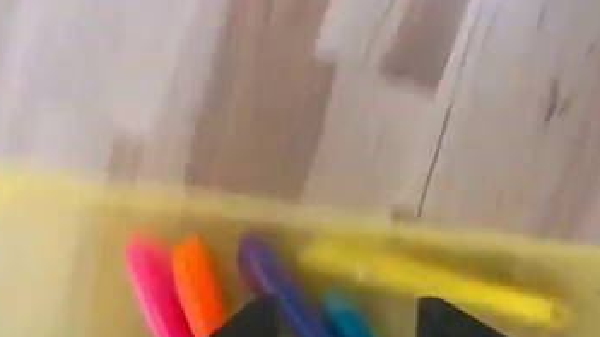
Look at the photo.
Which side of the orange marker at pixel (192, 266) would you tap to send it toward the middle of the picture, left or right?
[A] left
[B] right
Answer:
A
Would the orange marker at pixel (192, 266) survive a crop that discards everything to the right of the gripper?
[A] no
[B] yes
Answer:
B
